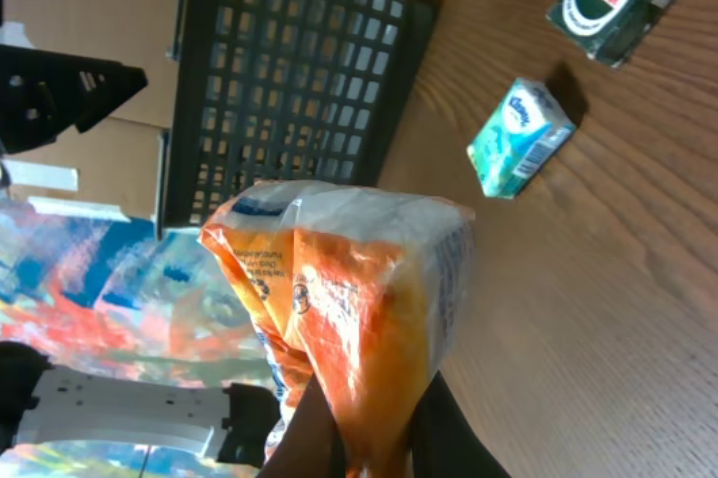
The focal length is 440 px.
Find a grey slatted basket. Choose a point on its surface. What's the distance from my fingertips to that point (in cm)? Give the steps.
Where the fingertips would meet: at (362, 393), depth ≈ 9.5 cm
Grey slatted basket: at (300, 58), depth ≈ 49.5 cm
Ahead = object depth − fingertip depth = 49.5 − 9.5 = 40.0 cm
Right of the fingertips ≈ -7.1 cm
Down from the fingertips ≈ -23.0 cm
Distance = √(ahead² + right² + down²) = √(40.0² + (-7.1)² + (-23.0)²) = 46.7 cm
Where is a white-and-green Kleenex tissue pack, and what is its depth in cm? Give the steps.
Pixel: (527, 127)
Edge pixels: (480, 178), (552, 97)
Span in pixels = √((552 − 480)² + (178 − 97)²) = 108 px
Physical span ≈ 7.4 cm
Depth = focal length × physical span ÷ span in pixels = 440 × 7.4 ÷ 108 = 30.1 cm
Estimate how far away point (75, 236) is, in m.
0.939
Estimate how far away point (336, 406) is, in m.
0.072
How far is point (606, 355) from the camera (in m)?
0.245
